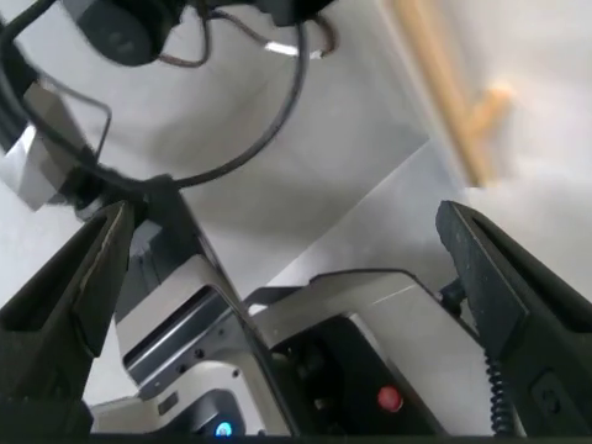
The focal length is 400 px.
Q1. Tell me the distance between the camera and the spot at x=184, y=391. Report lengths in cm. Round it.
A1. Approximately 63 centimetres

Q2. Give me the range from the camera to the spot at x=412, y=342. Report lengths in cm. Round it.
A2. Approximately 71 centimetres

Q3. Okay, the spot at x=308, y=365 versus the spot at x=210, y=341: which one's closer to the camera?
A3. The spot at x=210, y=341

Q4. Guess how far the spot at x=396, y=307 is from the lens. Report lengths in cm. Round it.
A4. Approximately 76 centimetres

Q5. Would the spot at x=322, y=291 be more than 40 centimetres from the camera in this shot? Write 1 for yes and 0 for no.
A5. 1

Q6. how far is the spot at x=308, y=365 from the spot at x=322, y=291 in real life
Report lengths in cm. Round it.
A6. Approximately 15 centimetres

